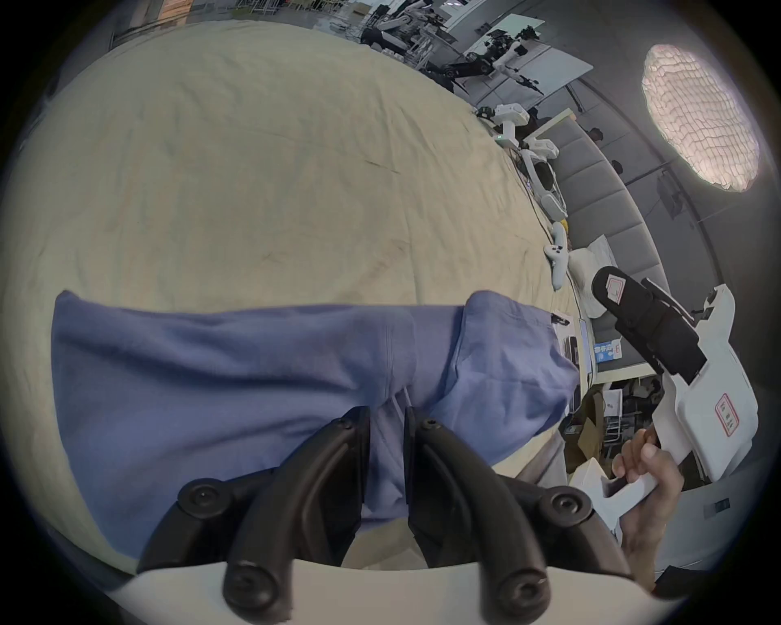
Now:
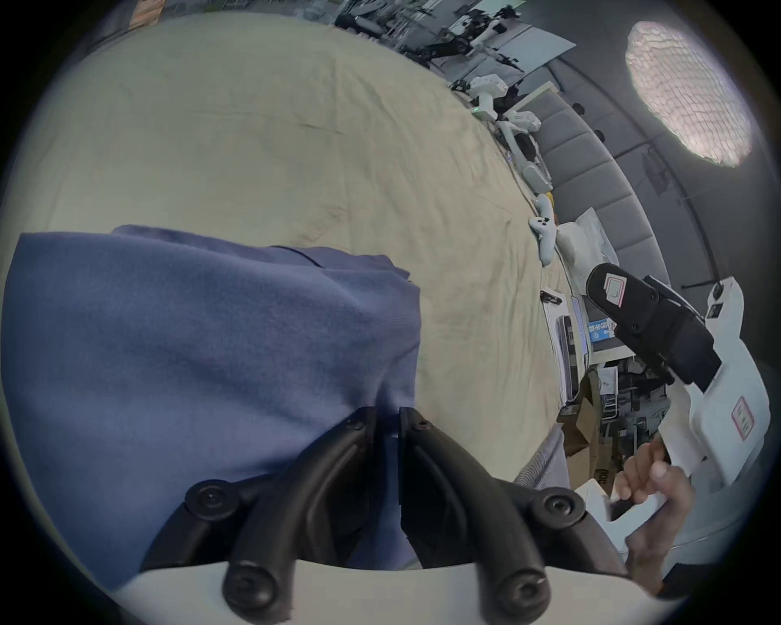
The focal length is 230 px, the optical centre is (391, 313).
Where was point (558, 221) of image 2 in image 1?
[571, 247]
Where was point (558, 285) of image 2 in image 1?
[567, 308]
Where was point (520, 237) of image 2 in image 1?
[535, 264]
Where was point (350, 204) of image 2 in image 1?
[410, 238]
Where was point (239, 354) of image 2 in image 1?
[343, 351]
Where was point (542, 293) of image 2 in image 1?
[552, 315]
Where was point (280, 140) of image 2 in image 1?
[353, 176]
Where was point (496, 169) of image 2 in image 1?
[517, 199]
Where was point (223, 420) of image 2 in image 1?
[325, 400]
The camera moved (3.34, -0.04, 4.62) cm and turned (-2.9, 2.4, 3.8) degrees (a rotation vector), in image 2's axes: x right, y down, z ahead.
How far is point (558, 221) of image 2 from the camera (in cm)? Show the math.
Same point in image 1: (571, 247)
Lens distortion: too large to triangulate
Depth ~ 66.6 cm
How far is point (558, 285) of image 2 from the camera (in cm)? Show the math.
Same point in image 1: (567, 308)
Lens distortion: too large to triangulate
Depth ~ 43.0 cm
